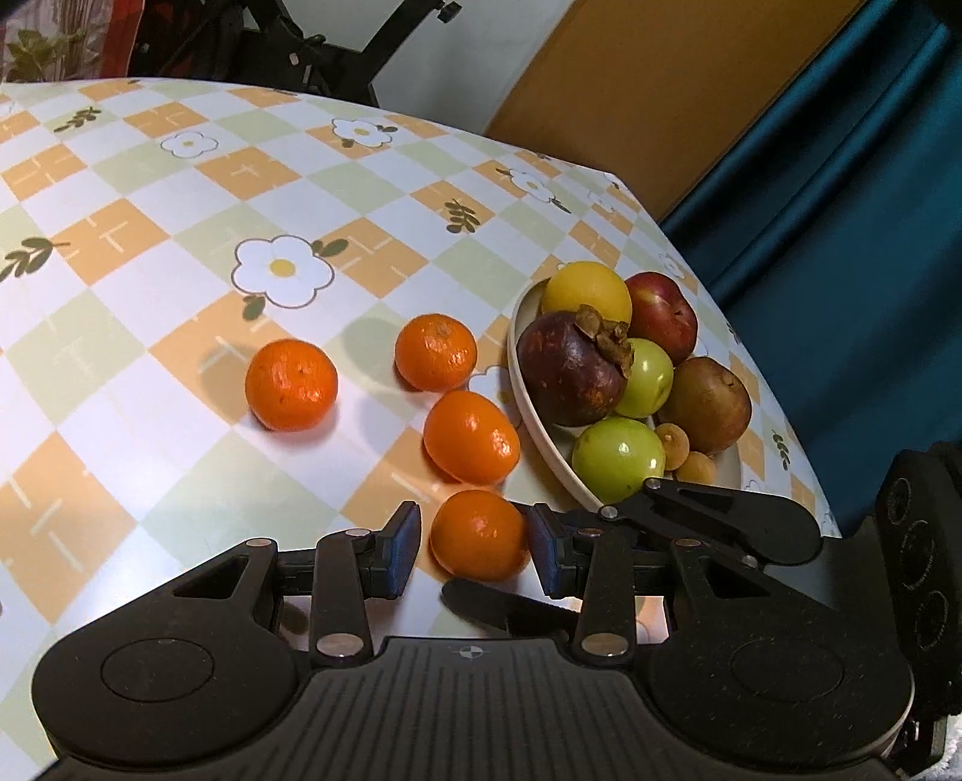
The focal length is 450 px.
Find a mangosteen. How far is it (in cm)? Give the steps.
Position in the image: (576, 359)
Endpoints: (567, 311), (589, 424)
Apparent span = sqrt((589 - 567)^2 + (424 - 311)^2) = 115 px
True span: about 5.4 cm
Depth = focal length * true span / apparent span = 450 * 5.4 / 115 = 21.1 cm
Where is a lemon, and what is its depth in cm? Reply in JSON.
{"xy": [579, 283], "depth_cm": 24.2}
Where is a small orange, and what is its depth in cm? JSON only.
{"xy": [292, 381], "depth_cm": 15.2}
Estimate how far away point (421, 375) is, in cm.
19.5
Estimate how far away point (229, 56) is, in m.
0.669
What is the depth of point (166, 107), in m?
0.232
